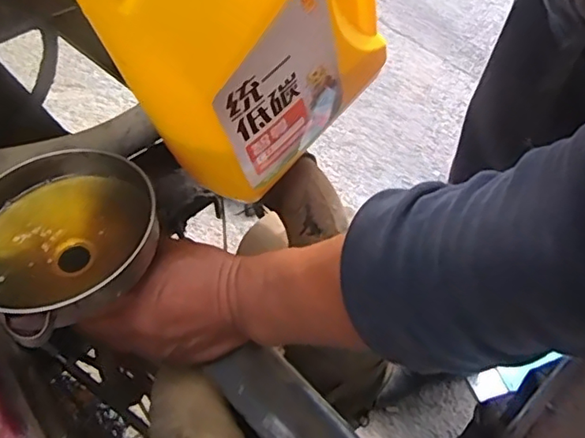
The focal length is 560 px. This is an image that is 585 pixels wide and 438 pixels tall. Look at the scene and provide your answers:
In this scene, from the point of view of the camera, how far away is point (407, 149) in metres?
1.562

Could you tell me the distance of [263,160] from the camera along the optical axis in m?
0.433

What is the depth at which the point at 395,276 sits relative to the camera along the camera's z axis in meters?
0.288

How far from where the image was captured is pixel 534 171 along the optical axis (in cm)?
26.9

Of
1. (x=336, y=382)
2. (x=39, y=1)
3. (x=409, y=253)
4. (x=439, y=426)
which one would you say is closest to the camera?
(x=409, y=253)

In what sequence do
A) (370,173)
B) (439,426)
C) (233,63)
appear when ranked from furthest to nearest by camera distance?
(370,173) → (439,426) → (233,63)

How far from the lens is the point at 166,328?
408 millimetres

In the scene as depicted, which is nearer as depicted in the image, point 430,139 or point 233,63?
point 233,63

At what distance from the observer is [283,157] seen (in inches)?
17.88

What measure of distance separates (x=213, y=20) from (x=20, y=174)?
20.5 centimetres

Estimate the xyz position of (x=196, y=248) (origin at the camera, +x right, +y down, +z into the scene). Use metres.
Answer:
(-0.075, 0.022, 0.435)

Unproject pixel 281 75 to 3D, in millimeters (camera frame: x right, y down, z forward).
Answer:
(-8, -103, 389)

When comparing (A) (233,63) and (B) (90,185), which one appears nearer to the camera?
(A) (233,63)

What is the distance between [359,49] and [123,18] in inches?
8.84

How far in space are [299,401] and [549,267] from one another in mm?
253

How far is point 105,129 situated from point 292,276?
9.75 inches

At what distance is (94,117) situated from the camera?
1.661 metres

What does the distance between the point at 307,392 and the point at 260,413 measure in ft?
0.129

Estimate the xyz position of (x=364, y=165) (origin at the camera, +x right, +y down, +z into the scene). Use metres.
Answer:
(0.199, -0.153, 1.564)

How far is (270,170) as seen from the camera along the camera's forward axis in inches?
17.71

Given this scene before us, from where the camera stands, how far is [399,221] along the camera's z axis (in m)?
0.311

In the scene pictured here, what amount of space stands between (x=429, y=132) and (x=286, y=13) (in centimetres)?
127.6

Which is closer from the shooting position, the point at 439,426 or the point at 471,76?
the point at 439,426
